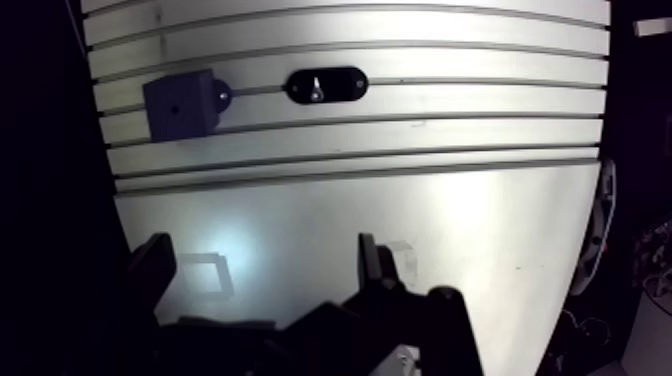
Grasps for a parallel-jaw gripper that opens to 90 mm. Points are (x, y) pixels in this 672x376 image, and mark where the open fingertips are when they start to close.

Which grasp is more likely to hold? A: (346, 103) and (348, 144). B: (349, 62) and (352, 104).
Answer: B

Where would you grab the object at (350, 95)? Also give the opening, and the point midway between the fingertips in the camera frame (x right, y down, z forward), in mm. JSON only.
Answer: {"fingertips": [[337, 60], [338, 108]], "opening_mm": 63, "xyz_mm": [8, -146, 480]}

